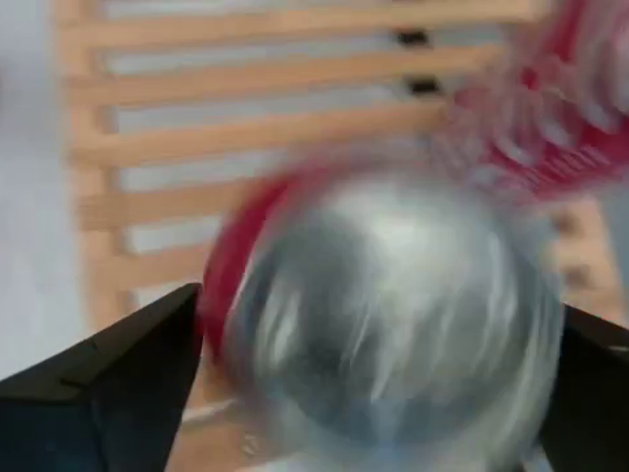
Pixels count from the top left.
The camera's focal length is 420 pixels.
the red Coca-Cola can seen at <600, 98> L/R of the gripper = right
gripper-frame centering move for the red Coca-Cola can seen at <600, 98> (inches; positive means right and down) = [2.6, -2.0]
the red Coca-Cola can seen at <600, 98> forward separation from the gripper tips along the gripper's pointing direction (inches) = 0.8
